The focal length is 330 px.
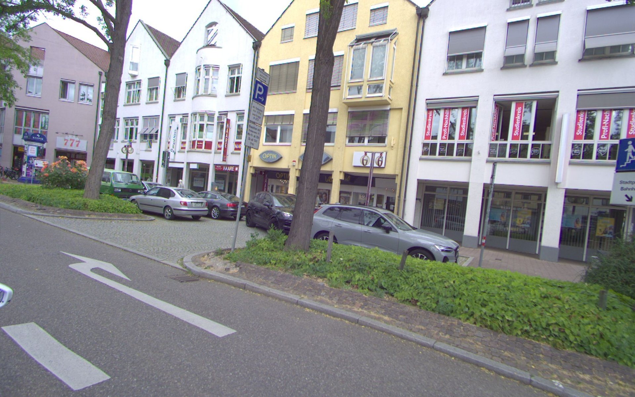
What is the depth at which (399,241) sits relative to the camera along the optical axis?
9.03m

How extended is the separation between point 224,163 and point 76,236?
16767 mm

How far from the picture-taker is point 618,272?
6.43m

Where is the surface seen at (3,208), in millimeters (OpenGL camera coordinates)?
(-10908, -44, -11273)

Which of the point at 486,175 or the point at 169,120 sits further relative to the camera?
the point at 169,120

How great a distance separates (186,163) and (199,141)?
98.9 inches

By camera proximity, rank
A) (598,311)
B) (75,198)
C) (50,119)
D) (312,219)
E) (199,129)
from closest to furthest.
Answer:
(598,311)
(312,219)
(75,198)
(199,129)
(50,119)

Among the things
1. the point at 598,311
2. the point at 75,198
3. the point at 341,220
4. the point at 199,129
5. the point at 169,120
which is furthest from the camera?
the point at 169,120

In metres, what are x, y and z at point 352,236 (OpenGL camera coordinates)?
(0.98, -0.83, -9.70)

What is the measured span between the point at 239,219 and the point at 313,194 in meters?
11.8

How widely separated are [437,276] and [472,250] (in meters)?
11.0

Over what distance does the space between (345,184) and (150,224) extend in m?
12.7

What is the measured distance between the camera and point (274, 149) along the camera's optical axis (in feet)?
72.8

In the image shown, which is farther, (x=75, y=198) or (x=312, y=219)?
(x=75, y=198)

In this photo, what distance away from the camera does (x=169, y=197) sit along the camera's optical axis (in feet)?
48.5

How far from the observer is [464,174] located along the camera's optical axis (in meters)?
16.0

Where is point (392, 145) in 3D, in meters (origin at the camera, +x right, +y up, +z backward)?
(4.00, 3.27, -17.77)

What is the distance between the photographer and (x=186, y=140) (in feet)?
88.2

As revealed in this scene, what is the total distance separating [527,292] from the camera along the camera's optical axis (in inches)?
184

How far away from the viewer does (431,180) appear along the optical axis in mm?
17231

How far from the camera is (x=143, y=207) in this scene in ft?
51.1

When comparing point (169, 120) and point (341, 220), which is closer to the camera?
point (341, 220)

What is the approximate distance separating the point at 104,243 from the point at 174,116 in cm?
2296
